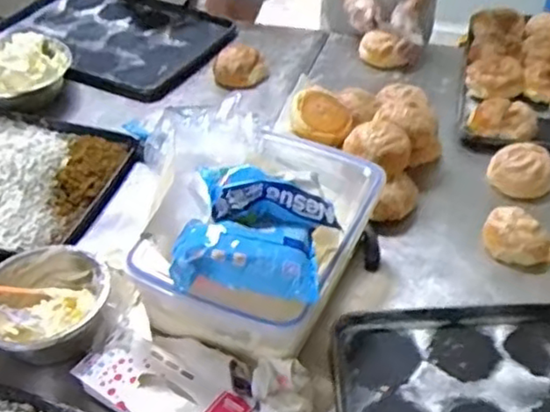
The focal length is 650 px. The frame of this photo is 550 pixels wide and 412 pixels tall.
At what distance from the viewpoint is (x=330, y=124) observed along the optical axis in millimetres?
1243

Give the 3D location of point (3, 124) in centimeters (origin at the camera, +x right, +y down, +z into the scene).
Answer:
(-58.3, -16.9, 143.3)

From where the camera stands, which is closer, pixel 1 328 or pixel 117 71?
pixel 1 328

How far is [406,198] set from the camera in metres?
1.175

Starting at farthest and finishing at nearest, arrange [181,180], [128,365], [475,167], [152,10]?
1. [152,10]
2. [475,167]
3. [181,180]
4. [128,365]

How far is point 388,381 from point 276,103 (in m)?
0.750

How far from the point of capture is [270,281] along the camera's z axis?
87.5 cm

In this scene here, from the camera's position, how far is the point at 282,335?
88.5 centimetres

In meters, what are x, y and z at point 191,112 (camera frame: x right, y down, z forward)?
(-0.139, -0.153, 1.116)

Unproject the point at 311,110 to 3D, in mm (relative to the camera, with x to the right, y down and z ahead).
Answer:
(70, -176, 1246)

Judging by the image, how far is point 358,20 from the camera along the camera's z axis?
1.684 m

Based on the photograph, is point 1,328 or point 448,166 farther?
point 448,166

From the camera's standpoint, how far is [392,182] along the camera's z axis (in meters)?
1.183

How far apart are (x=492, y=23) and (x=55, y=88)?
1032mm

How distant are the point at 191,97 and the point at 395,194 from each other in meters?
0.601

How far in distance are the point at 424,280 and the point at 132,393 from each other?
1.686 feet

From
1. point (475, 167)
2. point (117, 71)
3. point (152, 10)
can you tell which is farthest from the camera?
point (152, 10)

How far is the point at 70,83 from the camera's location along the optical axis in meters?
1.502

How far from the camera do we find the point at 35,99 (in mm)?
1473

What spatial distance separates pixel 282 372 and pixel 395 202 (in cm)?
40.2

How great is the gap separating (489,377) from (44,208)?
0.848 metres

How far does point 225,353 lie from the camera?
942 mm

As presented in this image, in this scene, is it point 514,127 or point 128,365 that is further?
point 514,127
